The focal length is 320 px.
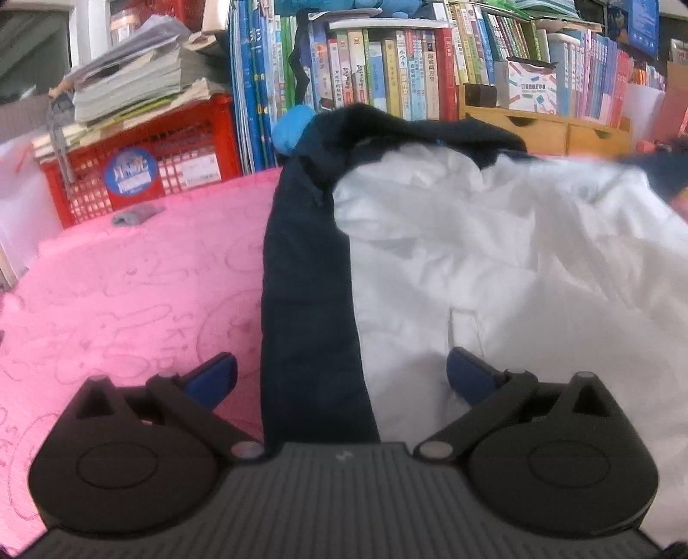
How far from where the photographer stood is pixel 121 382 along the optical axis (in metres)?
0.152

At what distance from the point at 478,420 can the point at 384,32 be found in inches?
21.49

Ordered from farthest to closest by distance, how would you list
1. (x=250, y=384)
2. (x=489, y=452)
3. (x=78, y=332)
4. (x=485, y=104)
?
(x=485, y=104) > (x=78, y=332) > (x=250, y=384) > (x=489, y=452)

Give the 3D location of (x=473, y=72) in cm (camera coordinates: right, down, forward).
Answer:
(23.9, -38.2, 46.8)

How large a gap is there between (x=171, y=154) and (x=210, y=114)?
0.283 ft

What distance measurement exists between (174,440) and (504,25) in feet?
2.376

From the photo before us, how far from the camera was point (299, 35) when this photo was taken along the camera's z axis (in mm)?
373

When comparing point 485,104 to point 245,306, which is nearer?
point 245,306

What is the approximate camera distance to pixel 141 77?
297 millimetres

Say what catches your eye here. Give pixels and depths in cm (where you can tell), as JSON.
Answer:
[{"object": "navy jacket", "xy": [307, 301]}, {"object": "pink blanket", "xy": [129, 292], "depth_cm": 23.1}, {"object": "red crate", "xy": [142, 172], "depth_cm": 40.8}]

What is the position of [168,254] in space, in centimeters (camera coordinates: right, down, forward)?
(-16.9, -2.3, 27.8)

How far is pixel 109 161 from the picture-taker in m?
0.384

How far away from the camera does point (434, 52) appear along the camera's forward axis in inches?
16.47

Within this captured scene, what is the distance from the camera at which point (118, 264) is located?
0.899 ft

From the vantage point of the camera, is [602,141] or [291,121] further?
[602,141]

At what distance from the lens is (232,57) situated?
0.354 metres

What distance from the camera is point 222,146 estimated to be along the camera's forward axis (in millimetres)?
415

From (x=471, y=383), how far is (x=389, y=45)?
520 millimetres
